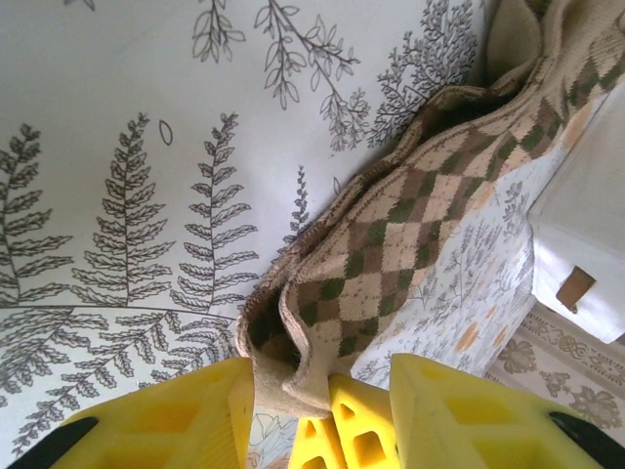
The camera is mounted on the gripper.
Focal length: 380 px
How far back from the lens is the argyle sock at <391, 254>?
152 mm

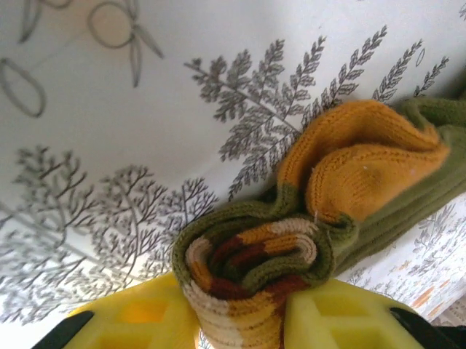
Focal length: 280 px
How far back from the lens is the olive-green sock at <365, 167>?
83 mm

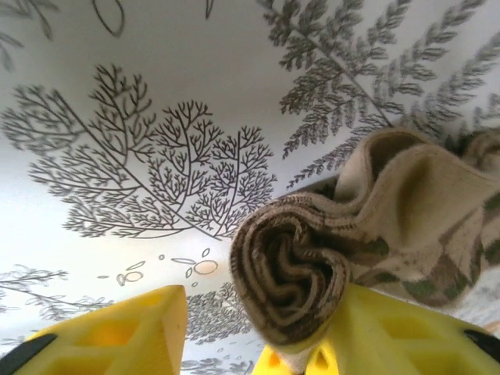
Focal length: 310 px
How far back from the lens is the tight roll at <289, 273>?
90 mm

